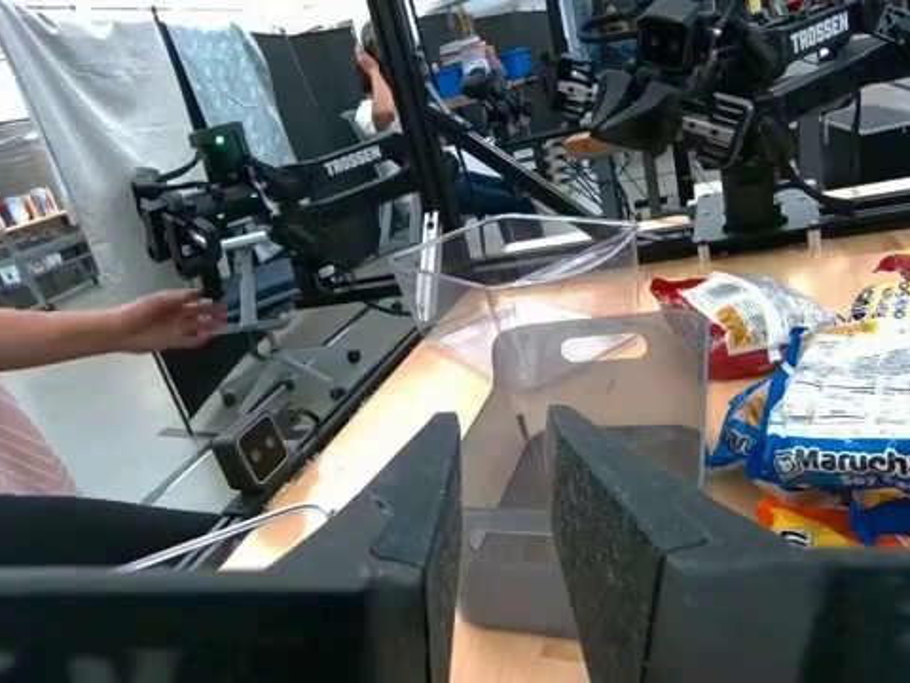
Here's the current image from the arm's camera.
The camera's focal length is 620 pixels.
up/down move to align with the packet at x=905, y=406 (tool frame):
down 6.1 centimetres
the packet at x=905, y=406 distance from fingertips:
24.2 centimetres
